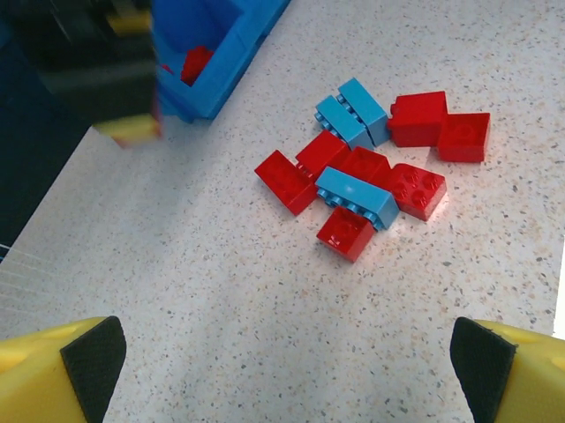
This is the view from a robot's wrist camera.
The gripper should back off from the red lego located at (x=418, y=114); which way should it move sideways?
left

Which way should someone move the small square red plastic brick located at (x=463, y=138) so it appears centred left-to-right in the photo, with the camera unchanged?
left

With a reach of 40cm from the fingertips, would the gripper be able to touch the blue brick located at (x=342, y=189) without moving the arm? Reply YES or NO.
YES

